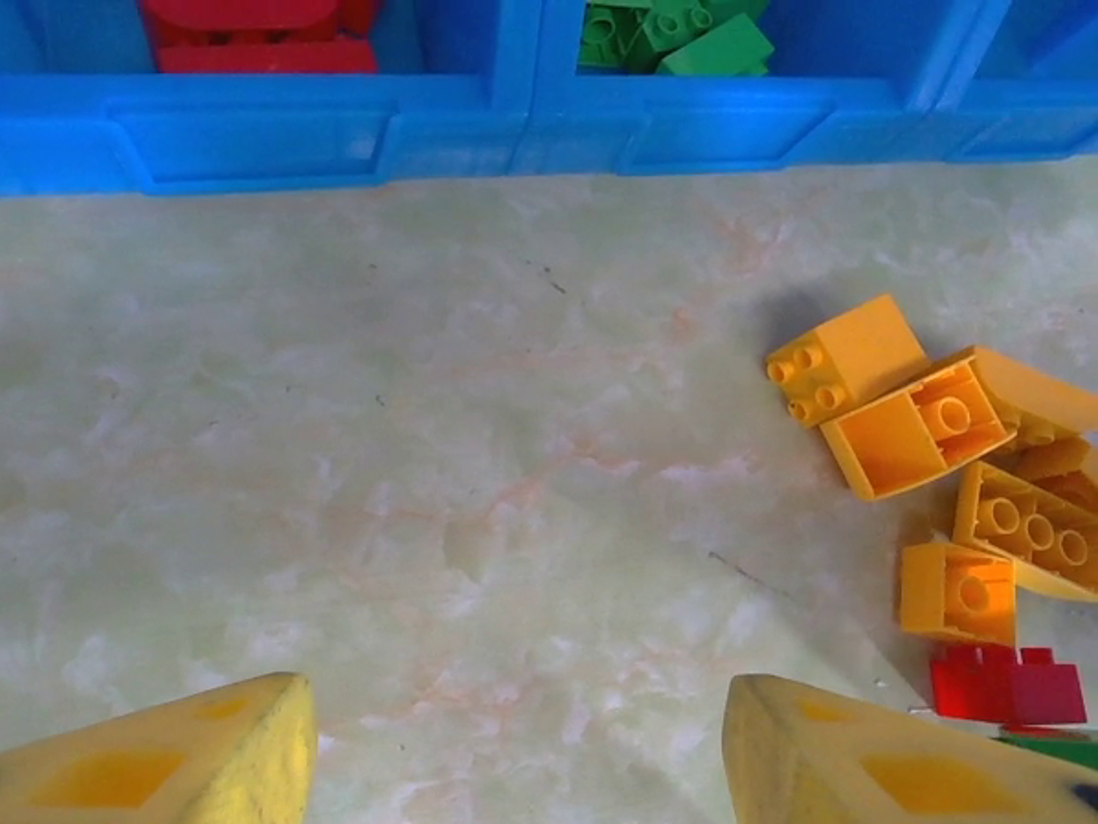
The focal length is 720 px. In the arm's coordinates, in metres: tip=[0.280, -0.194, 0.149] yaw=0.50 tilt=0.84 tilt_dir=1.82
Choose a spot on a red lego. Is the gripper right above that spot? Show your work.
Red lego: pixel (981, 683)
Spot straight below the gripper: (400, 662)
Error right in the picture ≈ 0.194 m
Error up in the picture ≈ -0.005 m
Picture right, in the arm's axes = (cos(yaw), sin(yaw)) = (cos(0.50), sin(0.50)) = (0.878, 0.479)
Picture up, in the arm's axes = (-sin(yaw), cos(yaw)) = (-0.479, 0.878)
Move = error right × picture right + error up × picture up = 0.194 × (0.878, 0.479) + (-0.005) × (-0.479, 0.878) = (0.173, 0.089) m
Goal = tip + move = (0.280, -0.194) + (0.173, 0.089) = (0.453, -0.105) m
Length of the move = √(0.173² + 0.089²) = 0.195 m
Lined up (within 0.02 m)? 0.195 ≥ 0.02, so no
